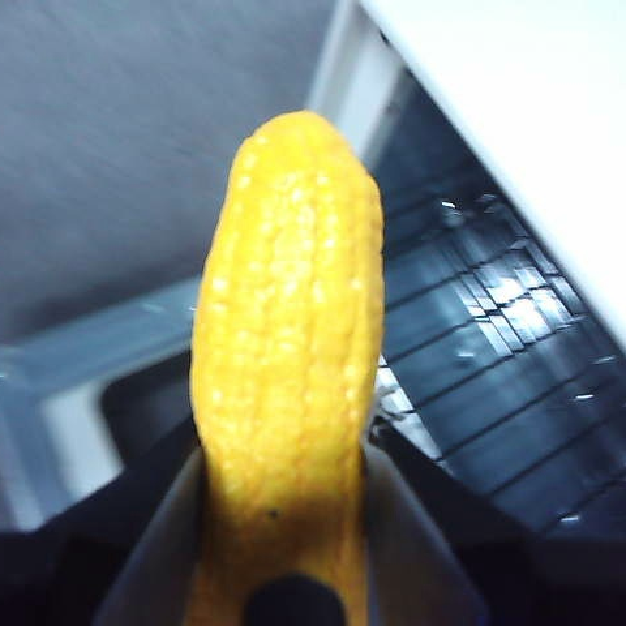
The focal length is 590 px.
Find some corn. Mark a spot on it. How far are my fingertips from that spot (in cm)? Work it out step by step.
Where the fingertips would meet: at (285, 424), depth ≈ 13.4 cm
Corn: at (288, 320), depth ≈ 10.1 cm
Forward = object depth - fingertip depth = 10.1 - 13.4 = -3.3 cm
Right of the fingertips ≈ 0.1 cm
Down from the fingertips ≈ -2.4 cm
Distance = sqrt(forward^2 + right^2 + down^2) = sqrt((-3.3)^2 + 0.1^2 + (-2.4)^2) = 4.1 cm
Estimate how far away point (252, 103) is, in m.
0.436
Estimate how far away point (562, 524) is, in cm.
32.6
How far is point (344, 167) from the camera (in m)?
0.107
